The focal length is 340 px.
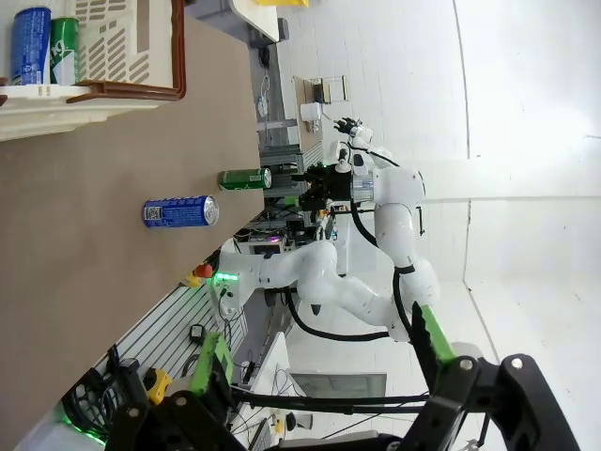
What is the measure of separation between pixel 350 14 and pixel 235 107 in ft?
12.206

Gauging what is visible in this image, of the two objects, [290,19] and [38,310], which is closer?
[38,310]

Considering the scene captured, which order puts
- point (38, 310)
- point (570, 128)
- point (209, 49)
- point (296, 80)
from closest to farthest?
1. point (38, 310)
2. point (209, 49)
3. point (296, 80)
4. point (570, 128)

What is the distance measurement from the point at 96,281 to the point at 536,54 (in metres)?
4.826

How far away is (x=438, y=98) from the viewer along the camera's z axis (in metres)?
3.771

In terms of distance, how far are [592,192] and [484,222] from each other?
1.738 metres

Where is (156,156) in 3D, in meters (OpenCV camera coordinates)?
(-0.277, -0.145, 0.603)

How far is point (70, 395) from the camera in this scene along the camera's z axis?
0.451 meters

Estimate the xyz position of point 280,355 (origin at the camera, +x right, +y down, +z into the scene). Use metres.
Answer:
(-0.091, 0.542, 1.429)

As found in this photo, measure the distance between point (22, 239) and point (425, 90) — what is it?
14.191 feet

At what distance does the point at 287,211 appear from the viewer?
2.954m

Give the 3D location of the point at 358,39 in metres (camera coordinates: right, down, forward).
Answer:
(0.725, -2.433, 3.798)

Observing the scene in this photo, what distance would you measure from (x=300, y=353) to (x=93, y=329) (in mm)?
3598

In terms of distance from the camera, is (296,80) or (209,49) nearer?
(209,49)

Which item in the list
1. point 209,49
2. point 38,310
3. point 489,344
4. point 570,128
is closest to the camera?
point 38,310

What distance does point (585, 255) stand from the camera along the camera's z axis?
12.051 feet

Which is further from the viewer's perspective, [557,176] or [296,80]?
[557,176]

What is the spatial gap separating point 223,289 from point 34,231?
30.57 inches

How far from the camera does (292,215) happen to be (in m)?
2.957

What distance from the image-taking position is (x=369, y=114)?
4112mm

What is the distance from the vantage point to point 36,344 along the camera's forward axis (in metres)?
0.321

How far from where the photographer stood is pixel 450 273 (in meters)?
4.495

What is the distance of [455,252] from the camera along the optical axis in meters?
4.369
